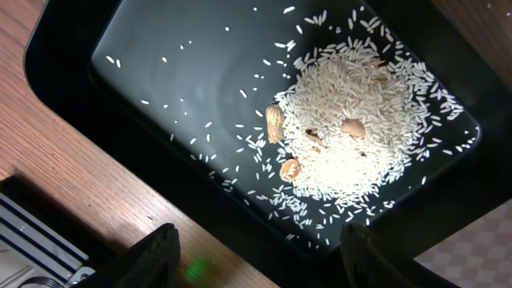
Input: Looking at this wrist-camera photo, should the end effector go up or down to be pointed right at the black tray near (185, 64)?
Output: Up.
Input: How far across, left or right, is the black tray near (185, 64) from the jaws?
Output: Left 5.1 cm.
Input: How far does the TCP still need to travel forward to reach the level of the black tray near (185, 64)?
Output: Roughly 11.9 cm.
